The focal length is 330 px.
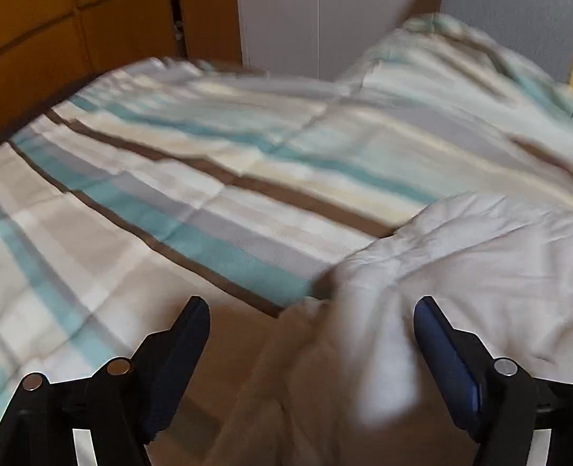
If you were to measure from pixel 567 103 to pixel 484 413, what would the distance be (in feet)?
2.638

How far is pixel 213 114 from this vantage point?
34.6cm

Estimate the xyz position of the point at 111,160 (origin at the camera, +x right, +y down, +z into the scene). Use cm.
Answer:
(-18.8, -7.5, 31.2)

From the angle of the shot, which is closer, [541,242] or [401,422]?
[401,422]

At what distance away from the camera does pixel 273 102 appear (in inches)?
13.89

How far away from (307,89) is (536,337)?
1.147 ft

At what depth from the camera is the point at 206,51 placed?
1219 millimetres

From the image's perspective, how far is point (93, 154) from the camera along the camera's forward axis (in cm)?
32.4

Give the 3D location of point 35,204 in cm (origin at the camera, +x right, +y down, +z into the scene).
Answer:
(-27.2, -2.7, 27.9)

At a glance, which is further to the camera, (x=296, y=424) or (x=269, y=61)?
(x=269, y=61)

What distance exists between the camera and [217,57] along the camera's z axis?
128.3cm

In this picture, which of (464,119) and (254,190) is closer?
(254,190)

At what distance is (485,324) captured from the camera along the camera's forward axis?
13.1 cm

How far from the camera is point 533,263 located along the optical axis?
0.155m

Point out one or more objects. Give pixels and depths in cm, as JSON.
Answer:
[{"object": "striped bedspread", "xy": [185, 194], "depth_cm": 26.2}, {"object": "white quilted padded jacket", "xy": [523, 278], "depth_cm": 14.8}]

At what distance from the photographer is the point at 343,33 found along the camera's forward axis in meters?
1.102

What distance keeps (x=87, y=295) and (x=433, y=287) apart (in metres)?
0.219

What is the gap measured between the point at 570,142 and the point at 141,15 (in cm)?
124.2
